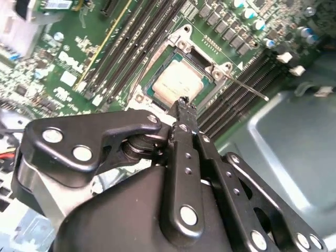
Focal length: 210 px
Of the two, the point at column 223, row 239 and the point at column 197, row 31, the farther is the point at column 197, row 31.
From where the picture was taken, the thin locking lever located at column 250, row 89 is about 16.7 cm away.
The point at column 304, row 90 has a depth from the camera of 19.8 cm.
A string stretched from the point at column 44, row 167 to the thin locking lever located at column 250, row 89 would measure 15.3 cm.
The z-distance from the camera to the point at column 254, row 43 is 20.0 cm.
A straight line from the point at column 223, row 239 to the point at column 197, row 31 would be 18.0 cm long.
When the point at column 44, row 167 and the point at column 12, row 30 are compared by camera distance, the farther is the point at column 12, row 30.
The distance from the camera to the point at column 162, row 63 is 20.9 cm.
